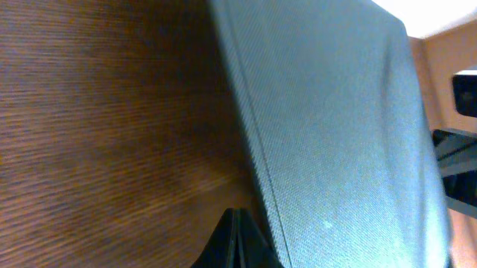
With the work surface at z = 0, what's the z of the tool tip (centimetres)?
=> 5.7 centimetres
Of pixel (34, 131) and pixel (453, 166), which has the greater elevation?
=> pixel (453, 166)
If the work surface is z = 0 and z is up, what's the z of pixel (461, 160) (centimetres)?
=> 10.2 centimetres
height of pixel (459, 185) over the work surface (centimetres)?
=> 9.5 centimetres
